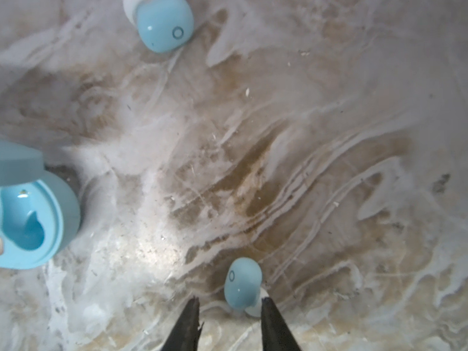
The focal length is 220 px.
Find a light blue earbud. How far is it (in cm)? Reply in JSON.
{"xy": [161, 16], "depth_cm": 7.8}
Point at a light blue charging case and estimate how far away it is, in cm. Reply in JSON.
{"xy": [5, 214], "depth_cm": 8.7}
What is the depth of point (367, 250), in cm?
10.3
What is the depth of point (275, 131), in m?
0.10
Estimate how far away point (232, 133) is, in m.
0.10
